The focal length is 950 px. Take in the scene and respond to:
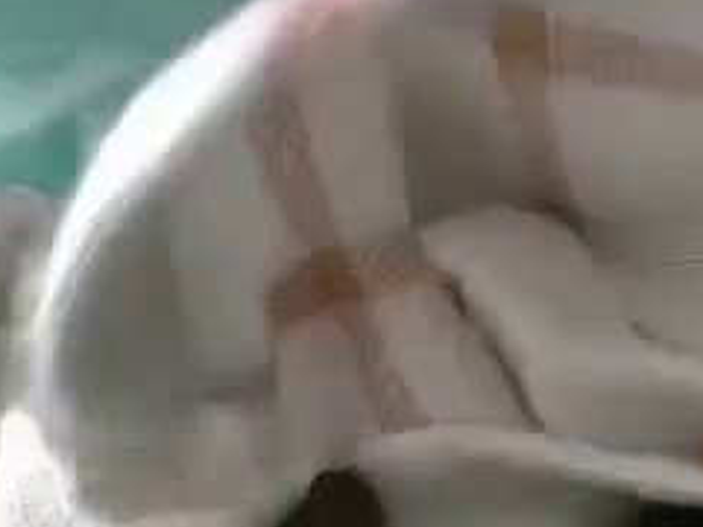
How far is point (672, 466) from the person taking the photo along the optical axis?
92 millimetres

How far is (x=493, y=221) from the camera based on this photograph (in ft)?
0.37

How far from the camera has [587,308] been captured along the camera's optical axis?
0.10 m

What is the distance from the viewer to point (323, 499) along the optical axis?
96mm

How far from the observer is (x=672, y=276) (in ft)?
0.36

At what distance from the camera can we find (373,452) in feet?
0.33

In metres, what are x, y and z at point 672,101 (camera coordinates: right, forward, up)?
(0.036, 0.105, 0.018)

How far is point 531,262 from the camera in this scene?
107 mm

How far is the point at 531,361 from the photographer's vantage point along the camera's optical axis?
9.9cm

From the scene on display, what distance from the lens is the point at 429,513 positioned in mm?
98
